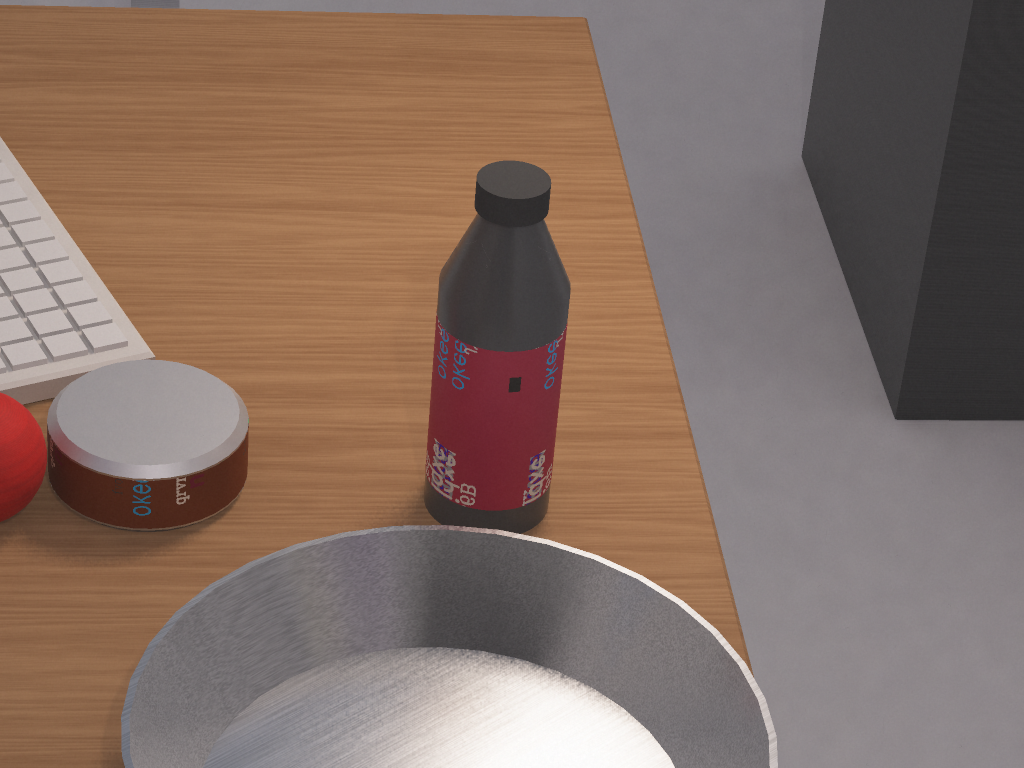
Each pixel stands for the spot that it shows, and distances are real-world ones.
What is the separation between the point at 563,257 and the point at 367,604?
314 mm

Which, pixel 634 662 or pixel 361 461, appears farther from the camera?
pixel 361 461

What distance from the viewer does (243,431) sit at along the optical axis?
1.189m

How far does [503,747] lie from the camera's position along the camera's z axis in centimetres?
108.1

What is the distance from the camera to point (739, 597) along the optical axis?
7.159 ft

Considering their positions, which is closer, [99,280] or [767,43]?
[99,280]

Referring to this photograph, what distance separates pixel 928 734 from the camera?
2067 millimetres

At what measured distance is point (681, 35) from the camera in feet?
9.666

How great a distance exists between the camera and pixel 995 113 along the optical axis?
2.225m

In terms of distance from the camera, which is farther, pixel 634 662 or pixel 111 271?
pixel 111 271

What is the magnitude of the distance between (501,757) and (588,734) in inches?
1.47

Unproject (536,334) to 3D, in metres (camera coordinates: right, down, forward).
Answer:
(0.010, -0.020, 1.138)

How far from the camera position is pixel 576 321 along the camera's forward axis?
1336 mm

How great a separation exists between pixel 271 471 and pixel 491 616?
0.481ft

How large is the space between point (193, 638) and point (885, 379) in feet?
4.678

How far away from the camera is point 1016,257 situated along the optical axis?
2.307m

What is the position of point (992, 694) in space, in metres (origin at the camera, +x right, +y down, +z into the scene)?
(0.361, 0.233, 2.109)
